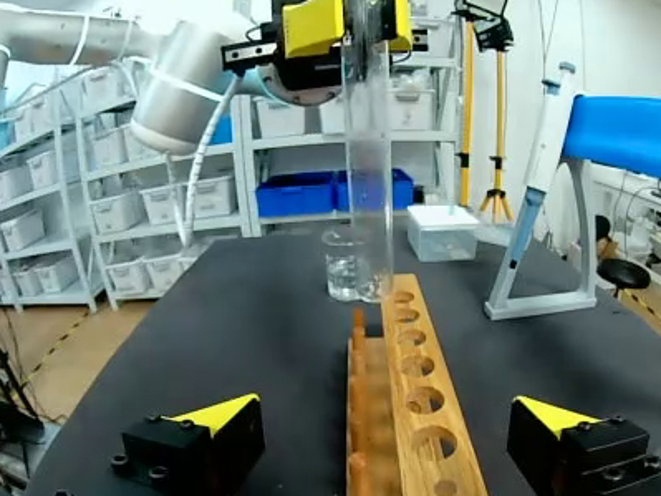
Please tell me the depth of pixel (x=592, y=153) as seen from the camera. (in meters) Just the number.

0.24

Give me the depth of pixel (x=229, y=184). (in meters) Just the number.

1.97

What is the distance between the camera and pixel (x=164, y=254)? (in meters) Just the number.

2.15

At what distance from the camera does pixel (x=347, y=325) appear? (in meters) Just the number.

0.41

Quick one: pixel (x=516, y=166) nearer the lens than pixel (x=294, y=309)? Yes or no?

no

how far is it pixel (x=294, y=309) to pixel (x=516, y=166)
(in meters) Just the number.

2.35

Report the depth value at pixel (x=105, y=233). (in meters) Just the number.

2.00

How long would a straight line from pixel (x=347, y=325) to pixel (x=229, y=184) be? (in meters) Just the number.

1.75

